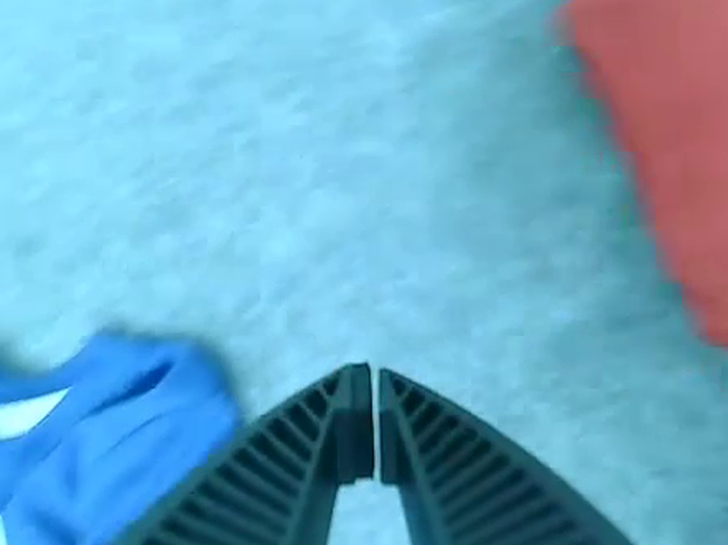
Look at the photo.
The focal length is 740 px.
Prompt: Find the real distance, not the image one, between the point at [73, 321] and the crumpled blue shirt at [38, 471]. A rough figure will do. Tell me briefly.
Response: Straight-line distance, the point at [73, 321] to the crumpled blue shirt at [38, 471]: 7 centimeters.

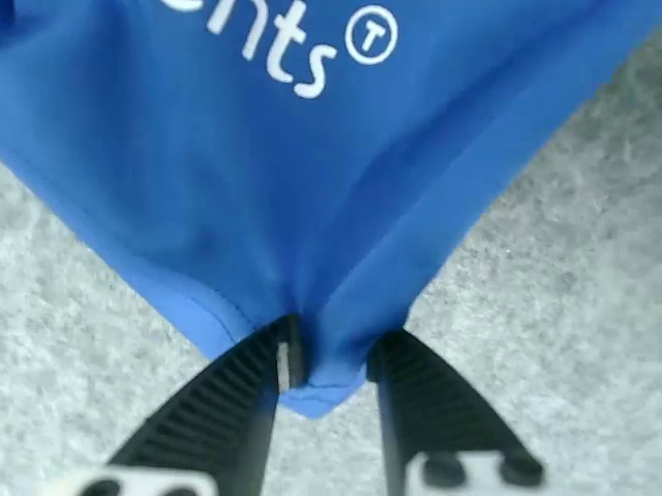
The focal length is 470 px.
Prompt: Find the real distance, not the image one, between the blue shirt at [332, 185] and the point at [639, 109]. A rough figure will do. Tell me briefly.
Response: Straight-line distance, the blue shirt at [332, 185] to the point at [639, 109]: 9 centimeters.

